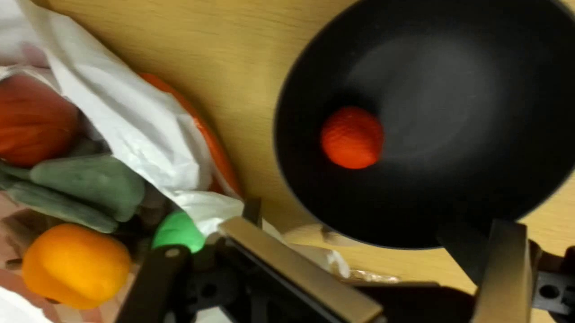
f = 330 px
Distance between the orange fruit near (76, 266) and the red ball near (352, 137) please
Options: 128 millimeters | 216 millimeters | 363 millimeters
216 millimeters
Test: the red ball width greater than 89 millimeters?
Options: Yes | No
No
